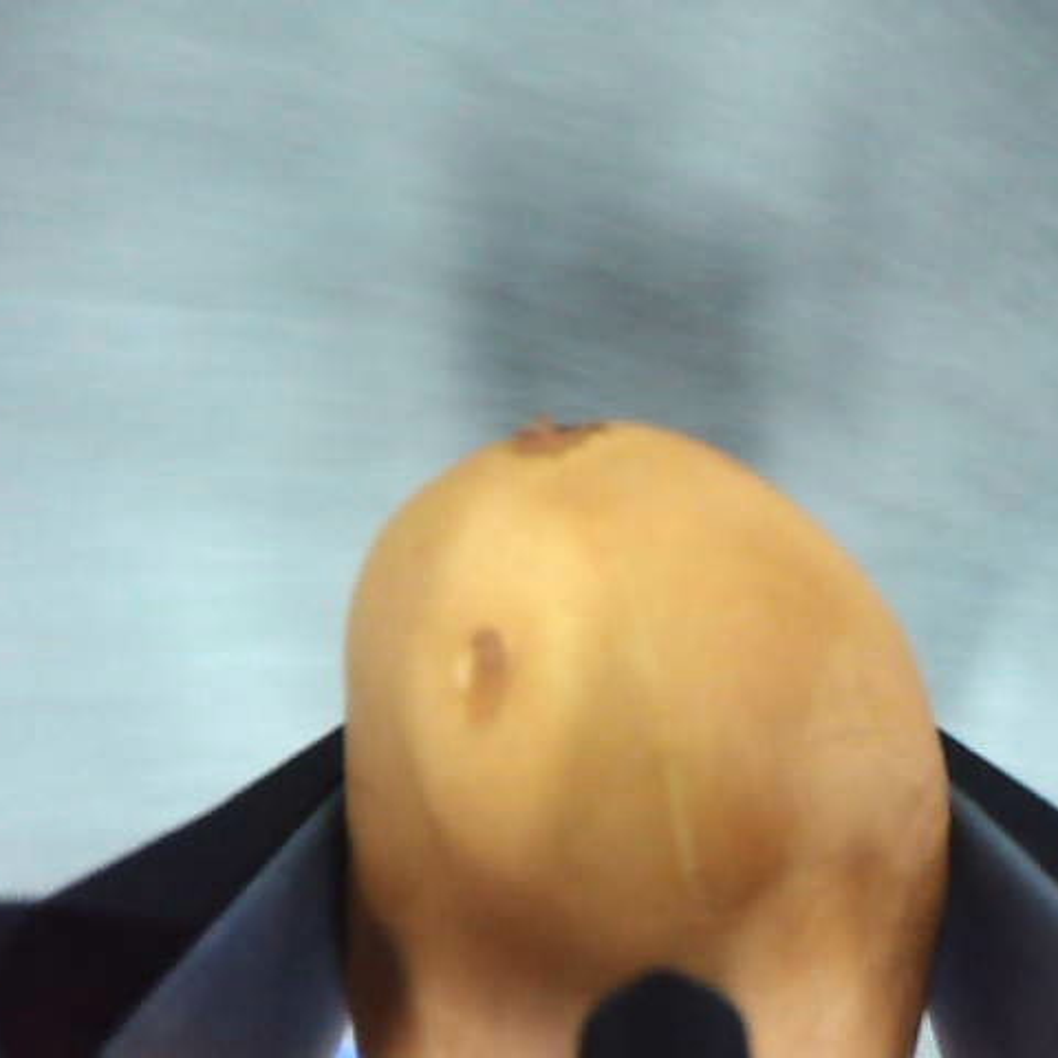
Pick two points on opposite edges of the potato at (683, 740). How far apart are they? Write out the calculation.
Real size ≈ 5.5 cm
Edges: (347, 740), (937, 740)
Size in the image = 937 - 347 = 590 px
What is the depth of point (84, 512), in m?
0.163
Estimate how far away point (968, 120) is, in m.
0.133
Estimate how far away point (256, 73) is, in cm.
13.6
